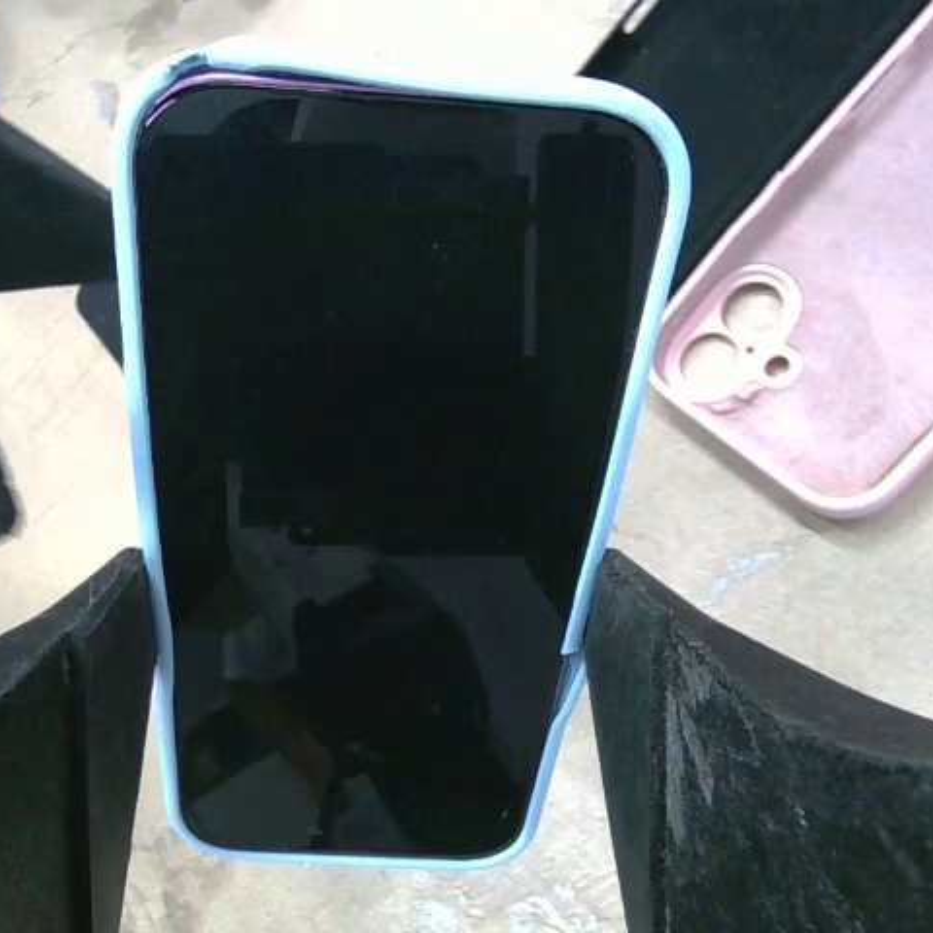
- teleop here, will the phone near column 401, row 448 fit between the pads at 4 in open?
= yep
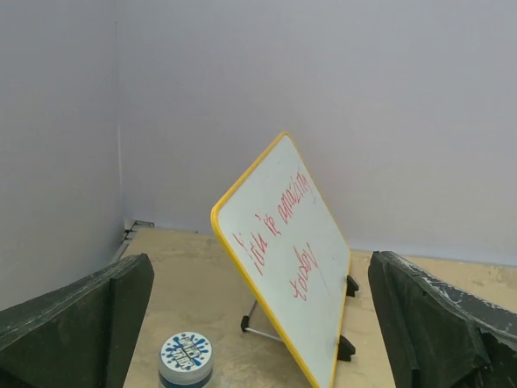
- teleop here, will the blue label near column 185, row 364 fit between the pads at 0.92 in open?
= nope
